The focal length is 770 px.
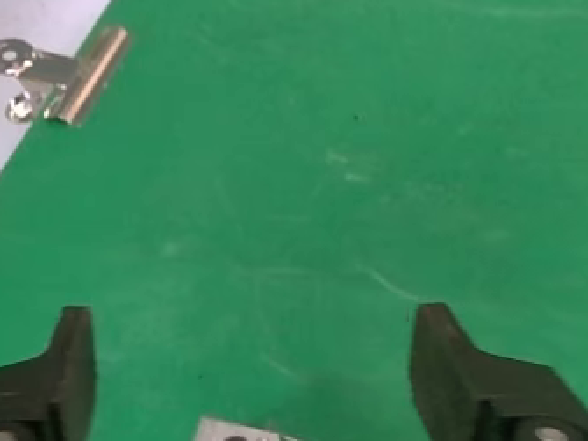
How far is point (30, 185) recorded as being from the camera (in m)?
0.32

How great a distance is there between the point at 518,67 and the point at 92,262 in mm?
213

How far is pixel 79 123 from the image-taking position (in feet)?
1.13

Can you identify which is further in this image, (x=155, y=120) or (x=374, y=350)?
(x=155, y=120)

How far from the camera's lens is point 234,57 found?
0.38 meters

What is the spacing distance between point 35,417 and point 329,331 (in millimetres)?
158

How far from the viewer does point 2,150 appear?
51.0 cm

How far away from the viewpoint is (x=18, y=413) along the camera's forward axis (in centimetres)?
11.5

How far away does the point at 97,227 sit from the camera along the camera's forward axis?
300mm

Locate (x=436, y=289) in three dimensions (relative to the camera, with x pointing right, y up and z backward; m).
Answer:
(0.049, -0.025, -0.277)

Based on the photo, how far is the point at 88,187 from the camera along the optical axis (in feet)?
1.04

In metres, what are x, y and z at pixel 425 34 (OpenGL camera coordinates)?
(0.061, 0.088, -0.389)

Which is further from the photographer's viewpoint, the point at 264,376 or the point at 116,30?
the point at 116,30

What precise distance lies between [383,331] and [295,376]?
3.5cm

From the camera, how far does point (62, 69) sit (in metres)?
0.37

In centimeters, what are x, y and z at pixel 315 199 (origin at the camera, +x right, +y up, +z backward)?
(0.7, 0.8, -31.0)

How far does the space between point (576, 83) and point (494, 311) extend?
13.9cm

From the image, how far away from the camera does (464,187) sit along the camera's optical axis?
0.31m

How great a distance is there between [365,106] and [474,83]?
0.167ft

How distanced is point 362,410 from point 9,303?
5.28 inches

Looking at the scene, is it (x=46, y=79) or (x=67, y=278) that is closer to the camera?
(x=67, y=278)
